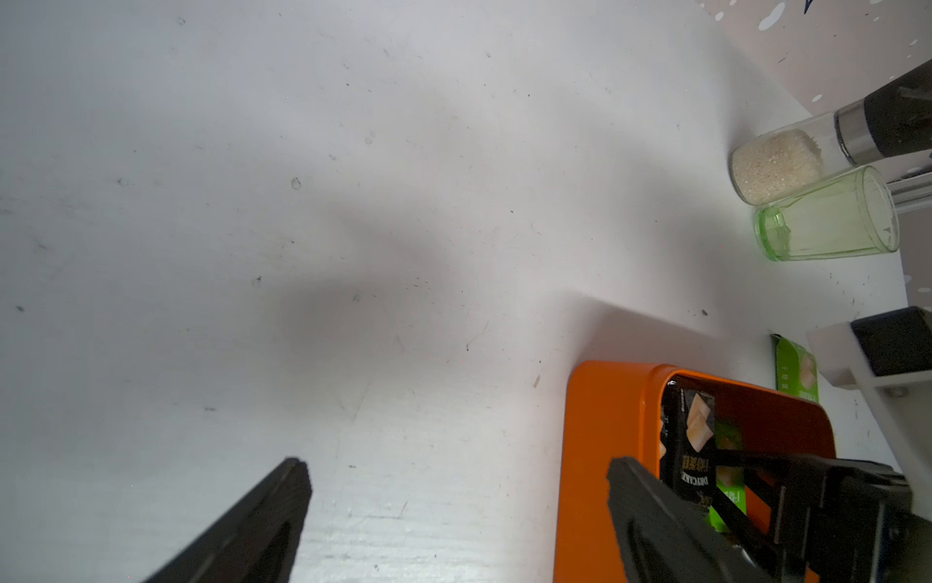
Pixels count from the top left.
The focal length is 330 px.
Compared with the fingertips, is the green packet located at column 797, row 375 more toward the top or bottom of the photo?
top

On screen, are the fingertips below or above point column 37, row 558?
above

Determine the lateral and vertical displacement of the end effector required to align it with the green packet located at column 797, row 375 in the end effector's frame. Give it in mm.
right: 316 mm; down: 120 mm

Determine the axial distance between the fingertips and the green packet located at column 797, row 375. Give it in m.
about 0.174 m

